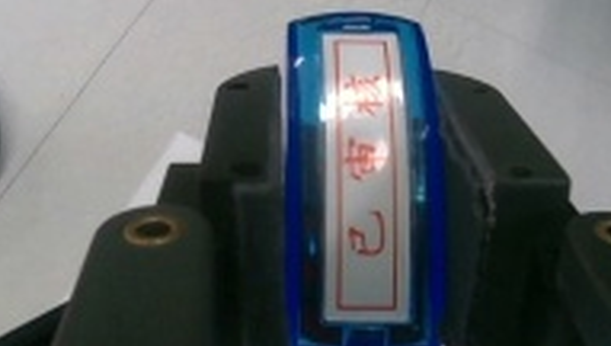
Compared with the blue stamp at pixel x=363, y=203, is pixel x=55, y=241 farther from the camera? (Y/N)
Y

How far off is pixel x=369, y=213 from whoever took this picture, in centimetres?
Its depth is about 9.7cm.

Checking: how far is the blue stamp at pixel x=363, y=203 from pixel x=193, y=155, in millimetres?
Roughly 134mm.

